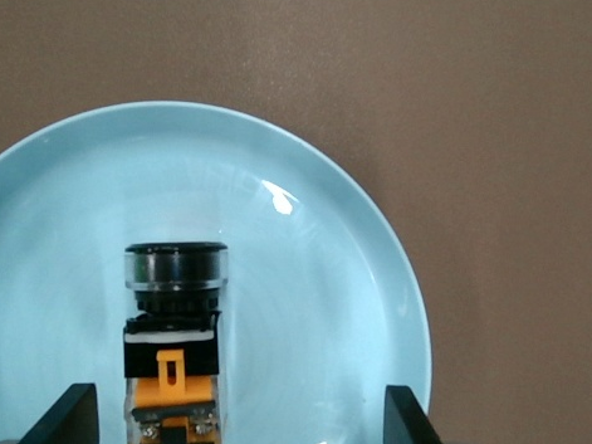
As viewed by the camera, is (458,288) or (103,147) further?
(458,288)

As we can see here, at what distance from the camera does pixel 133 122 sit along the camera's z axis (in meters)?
0.169

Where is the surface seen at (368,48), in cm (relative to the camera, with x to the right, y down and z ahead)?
(2.8, -6.8, 19.2)

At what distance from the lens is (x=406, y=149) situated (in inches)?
7.61

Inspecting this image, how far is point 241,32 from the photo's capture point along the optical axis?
0.188 meters

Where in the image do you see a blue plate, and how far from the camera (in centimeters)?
(18, 249), 17.4 centimeters

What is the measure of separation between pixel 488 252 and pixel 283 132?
9.5cm

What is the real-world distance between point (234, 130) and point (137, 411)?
98mm

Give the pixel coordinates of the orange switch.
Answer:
[175, 355]

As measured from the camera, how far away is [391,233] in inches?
6.75

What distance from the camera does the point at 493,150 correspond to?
7.74 inches

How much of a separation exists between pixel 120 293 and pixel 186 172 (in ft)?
0.169

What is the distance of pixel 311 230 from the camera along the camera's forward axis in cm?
18.4

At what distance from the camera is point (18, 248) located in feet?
0.572

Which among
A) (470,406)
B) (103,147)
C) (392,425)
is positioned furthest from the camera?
(470,406)

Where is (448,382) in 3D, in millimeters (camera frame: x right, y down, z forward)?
(60, 63, 193)

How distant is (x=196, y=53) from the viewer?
186 millimetres

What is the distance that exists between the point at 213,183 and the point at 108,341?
71mm
